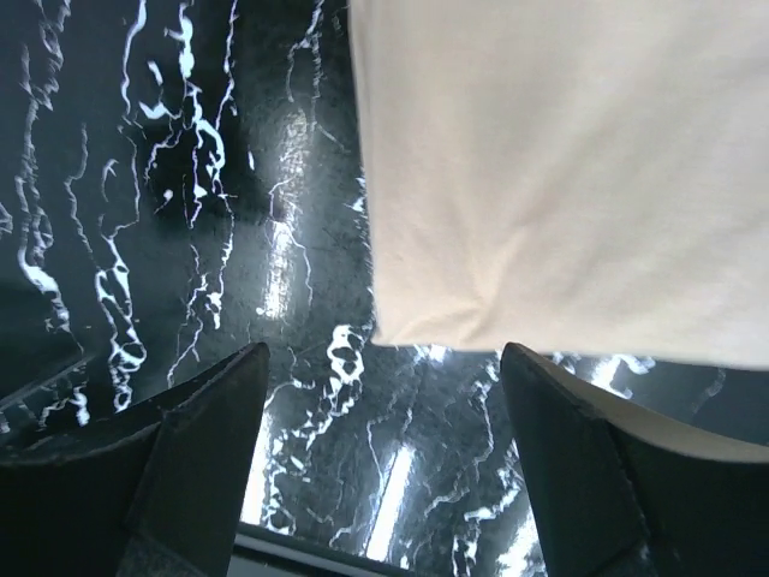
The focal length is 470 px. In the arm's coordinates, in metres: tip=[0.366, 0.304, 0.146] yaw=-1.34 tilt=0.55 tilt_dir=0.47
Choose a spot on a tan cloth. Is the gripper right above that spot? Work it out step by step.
Tan cloth: at (567, 150)
Where the gripper would land: (414, 263)
Error right in the picture: about 0.070 m
Error up in the picture: about 0.058 m
Picture right, in the arm's axes = (cos(yaw), sin(yaw)) = (cos(-1.34), sin(-1.34)) = (0.229, -0.973)
Picture up, in the arm's axes = (-sin(yaw), cos(yaw)) = (0.973, 0.229)
Move = error right * picture right + error up * picture up = 0.070 * (0.229, -0.973) + 0.058 * (0.973, 0.229) = (0.072, -0.055) m
New position = tip + move = (0.366, 0.304) + (0.072, -0.055) = (0.438, 0.249) m
Distance to move = sqrt(0.072^2 + (-0.055)^2) = 0.091 m
Lined up (within 0.02 m)? 0.091 >= 0.02, so no
